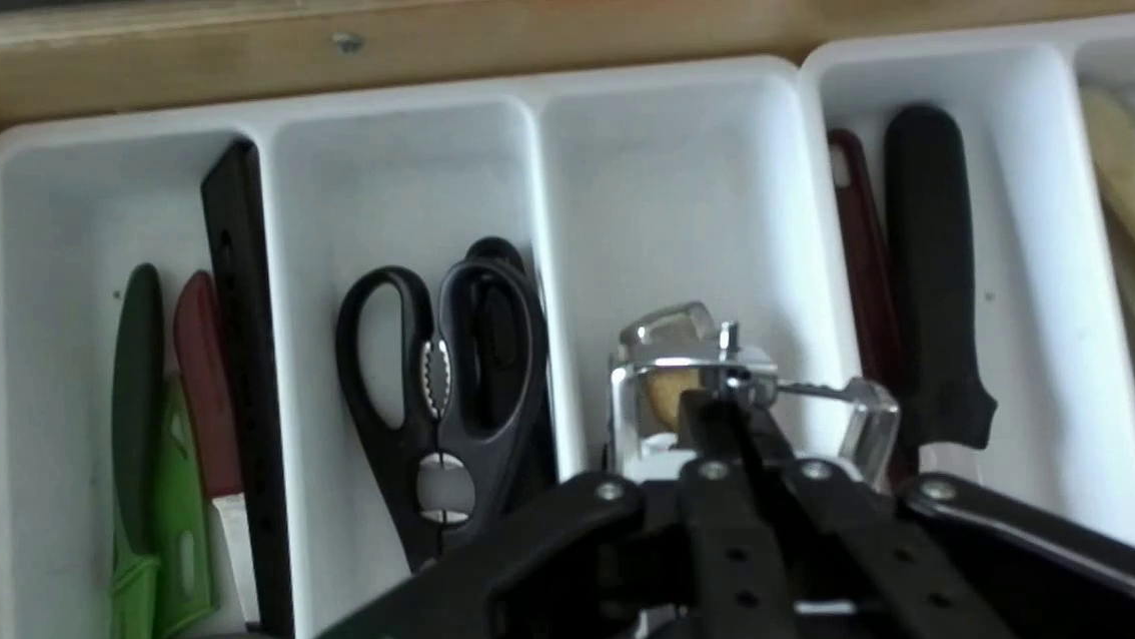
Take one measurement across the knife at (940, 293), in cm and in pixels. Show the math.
Real size ≈ 2.8 cm
Opposite edges: (894, 298), (973, 291)
Size in the image = sqrt((973 - 894)^2 + (298 - 291)^2) = 79 px
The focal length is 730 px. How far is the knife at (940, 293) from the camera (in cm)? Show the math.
Distance = focal length * real size / size in the image = 730 * 2.8 / 79 = 25.9 cm
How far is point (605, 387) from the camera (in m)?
0.27
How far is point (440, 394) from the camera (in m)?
0.26
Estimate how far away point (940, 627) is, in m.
0.08
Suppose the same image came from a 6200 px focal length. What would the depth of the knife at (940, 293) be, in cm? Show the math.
Distance = focal length * real size / size in the image = 6200 * 2.8 / 79 = 219.7 cm
